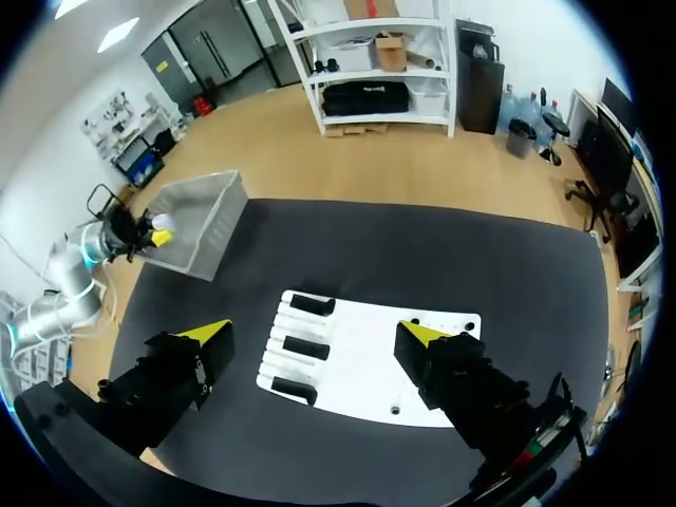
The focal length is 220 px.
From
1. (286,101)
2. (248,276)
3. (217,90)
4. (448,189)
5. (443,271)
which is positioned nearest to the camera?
(443,271)

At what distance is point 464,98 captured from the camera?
129.3 cm

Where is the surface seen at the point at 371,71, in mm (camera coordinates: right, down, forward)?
(335, -1238, 1191)

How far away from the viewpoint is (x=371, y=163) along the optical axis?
1.523 meters

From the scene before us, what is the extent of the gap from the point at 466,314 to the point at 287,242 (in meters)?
0.315

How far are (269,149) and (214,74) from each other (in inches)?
103.39

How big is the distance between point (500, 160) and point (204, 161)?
3.057 m

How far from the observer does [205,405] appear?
273 millimetres

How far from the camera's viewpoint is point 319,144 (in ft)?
5.908

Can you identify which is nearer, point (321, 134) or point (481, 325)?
point (481, 325)

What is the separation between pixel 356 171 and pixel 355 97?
714mm

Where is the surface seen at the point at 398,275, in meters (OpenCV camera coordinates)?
(0.110, 0.042, 0.314)

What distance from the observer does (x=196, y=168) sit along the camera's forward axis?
228.2 centimetres

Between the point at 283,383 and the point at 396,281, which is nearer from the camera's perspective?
the point at 283,383

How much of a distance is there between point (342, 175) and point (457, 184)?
80.7 centimetres

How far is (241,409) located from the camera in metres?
0.262

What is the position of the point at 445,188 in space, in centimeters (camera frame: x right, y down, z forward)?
(78.3, -37.6, 125.8)

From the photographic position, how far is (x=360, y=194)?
1405mm

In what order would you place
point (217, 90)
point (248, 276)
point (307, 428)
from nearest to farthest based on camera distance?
point (307, 428) < point (248, 276) < point (217, 90)

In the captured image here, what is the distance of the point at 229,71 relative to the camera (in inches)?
106.54

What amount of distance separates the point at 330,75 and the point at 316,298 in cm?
167.3

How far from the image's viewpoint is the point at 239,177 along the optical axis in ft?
1.456

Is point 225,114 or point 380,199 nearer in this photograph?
point 380,199
